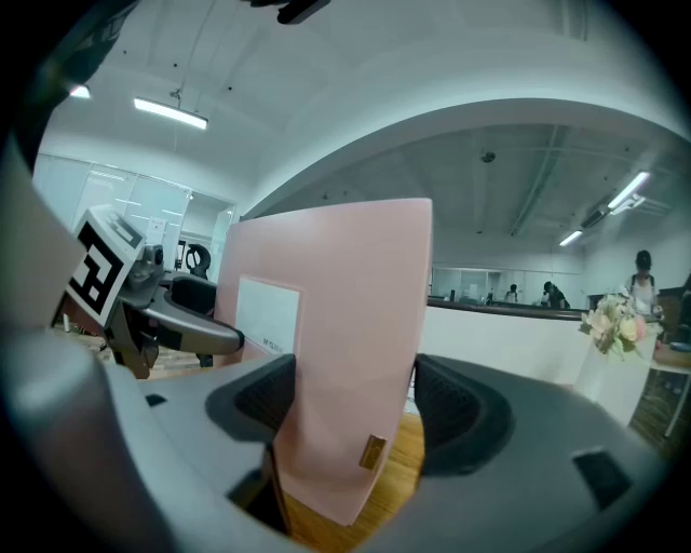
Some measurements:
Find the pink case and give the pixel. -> <335, 292>
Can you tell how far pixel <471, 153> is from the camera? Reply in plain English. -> 2.12m, roughly.
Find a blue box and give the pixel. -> The camera can't see the blue box from here.
